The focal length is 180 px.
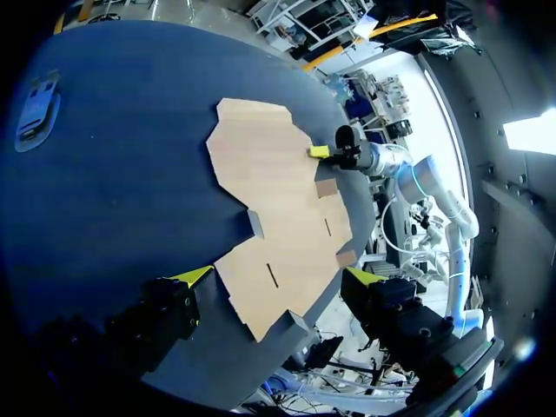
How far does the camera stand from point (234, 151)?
25.6cm

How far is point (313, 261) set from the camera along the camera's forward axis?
0.341 metres

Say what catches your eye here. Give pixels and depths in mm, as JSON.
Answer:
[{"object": "flat box", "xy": [278, 200], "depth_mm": 304}]

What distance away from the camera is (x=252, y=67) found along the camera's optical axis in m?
0.336

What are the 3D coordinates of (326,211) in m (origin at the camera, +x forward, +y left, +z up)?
(0.415, -0.108, -0.018)

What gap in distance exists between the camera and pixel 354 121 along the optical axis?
3.720 metres

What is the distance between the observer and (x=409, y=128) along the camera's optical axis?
3.204 metres

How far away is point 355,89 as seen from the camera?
11.860 feet

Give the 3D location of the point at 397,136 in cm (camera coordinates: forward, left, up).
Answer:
(338.1, -270.9, 154.2)

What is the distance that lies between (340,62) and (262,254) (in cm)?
452.8

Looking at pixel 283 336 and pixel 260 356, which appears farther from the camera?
pixel 283 336

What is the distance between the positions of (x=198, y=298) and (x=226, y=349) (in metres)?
0.164

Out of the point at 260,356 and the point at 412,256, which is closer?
the point at 260,356

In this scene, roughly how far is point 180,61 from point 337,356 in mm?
2854

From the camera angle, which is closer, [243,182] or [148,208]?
[148,208]

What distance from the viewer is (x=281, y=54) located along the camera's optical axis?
88.92 inches

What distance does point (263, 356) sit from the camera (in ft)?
0.685

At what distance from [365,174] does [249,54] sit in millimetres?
452
